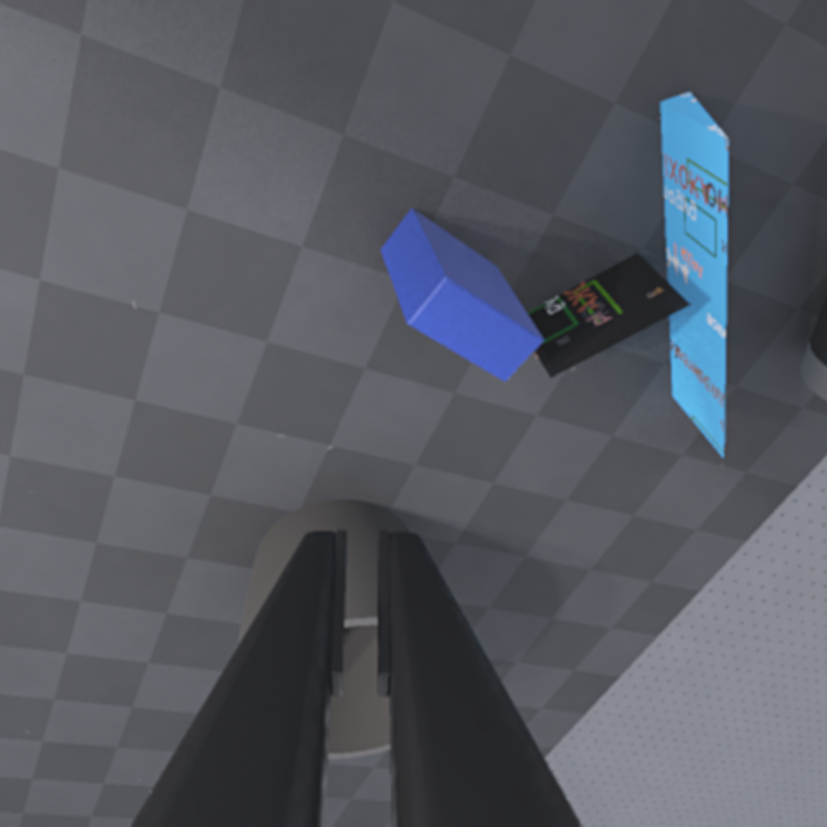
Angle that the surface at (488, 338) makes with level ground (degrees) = 0
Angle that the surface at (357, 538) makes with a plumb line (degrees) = 9
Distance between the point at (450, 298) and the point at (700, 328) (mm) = 132
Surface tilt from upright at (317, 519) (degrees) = 11
